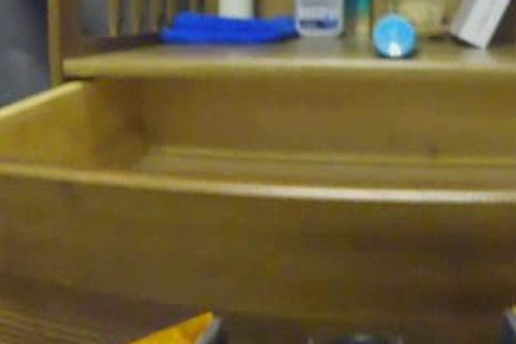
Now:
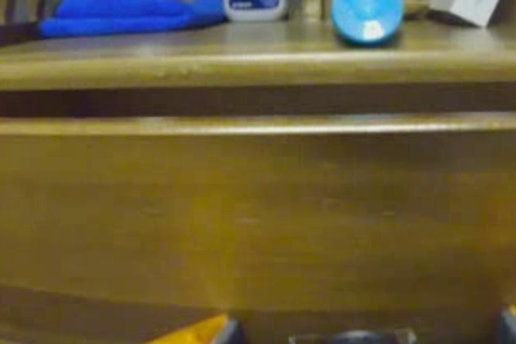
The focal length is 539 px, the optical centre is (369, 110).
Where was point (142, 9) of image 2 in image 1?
[235, 26]
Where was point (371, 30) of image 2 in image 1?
[397, 50]
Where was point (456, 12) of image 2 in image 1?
[464, 37]
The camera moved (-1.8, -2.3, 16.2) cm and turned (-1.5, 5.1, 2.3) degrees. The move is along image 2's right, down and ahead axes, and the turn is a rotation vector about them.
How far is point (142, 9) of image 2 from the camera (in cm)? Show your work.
Match in image 1: (235, 26)
Lens distortion: too large to triangulate
Depth ≈ 38.3 cm
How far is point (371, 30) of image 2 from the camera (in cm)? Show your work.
Match in image 1: (397, 50)
Lens distortion: too large to triangulate
Depth ≈ 22.7 cm
